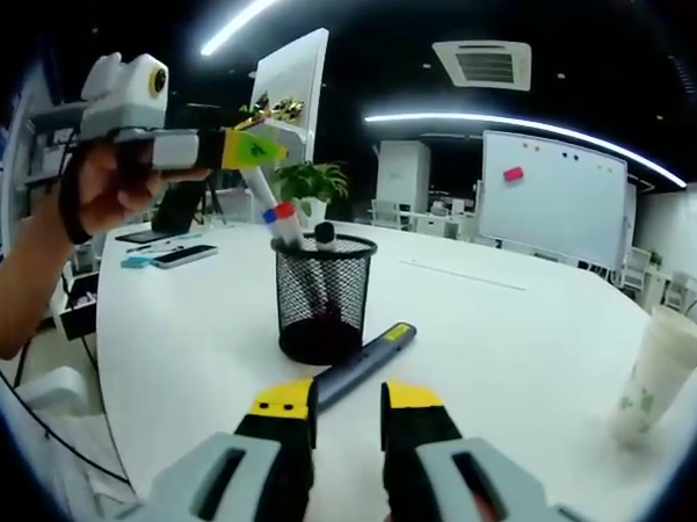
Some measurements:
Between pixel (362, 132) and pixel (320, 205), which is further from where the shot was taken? Pixel (362, 132)
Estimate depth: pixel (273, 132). Roughly 1164 mm
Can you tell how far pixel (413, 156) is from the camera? Roughly 5366 mm
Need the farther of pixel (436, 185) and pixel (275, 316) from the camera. Pixel (436, 185)
